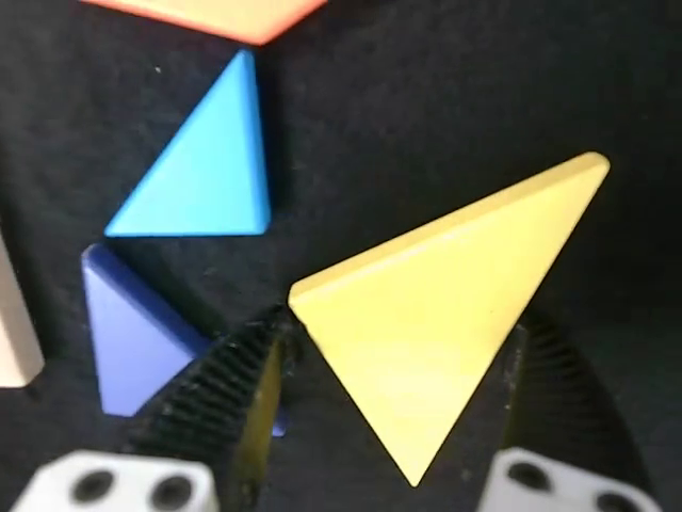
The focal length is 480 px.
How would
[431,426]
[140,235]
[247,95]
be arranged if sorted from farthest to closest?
1. [431,426]
2. [140,235]
3. [247,95]

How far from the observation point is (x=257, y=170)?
9.3cm

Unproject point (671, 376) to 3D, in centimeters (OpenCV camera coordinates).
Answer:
(8.3, 3.2, 12.0)

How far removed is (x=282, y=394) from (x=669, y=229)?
0.10 m

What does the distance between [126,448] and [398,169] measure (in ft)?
0.23

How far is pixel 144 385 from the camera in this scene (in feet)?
0.39

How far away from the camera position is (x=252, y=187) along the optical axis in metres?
0.09

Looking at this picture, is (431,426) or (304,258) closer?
(304,258)

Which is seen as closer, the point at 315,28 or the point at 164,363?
the point at 315,28

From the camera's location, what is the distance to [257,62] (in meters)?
0.09

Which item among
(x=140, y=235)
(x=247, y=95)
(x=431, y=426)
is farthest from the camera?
(x=431, y=426)

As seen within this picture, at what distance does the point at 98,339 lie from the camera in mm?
114

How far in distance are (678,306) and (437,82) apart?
0.08m

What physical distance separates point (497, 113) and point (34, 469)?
0.545 ft

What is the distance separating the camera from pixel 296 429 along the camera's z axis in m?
0.14

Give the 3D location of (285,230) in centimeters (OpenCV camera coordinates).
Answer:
(-1.1, -0.4, 10.7)

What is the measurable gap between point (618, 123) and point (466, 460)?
0.10 metres

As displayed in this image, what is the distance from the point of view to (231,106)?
0.284 feet

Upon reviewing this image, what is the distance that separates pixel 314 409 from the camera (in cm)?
13.1

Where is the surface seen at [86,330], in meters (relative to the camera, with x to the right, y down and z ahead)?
(-0.063, 0.021, 0.123)

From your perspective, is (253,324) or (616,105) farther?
(253,324)

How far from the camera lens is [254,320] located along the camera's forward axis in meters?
0.11

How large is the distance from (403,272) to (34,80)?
3.27 inches
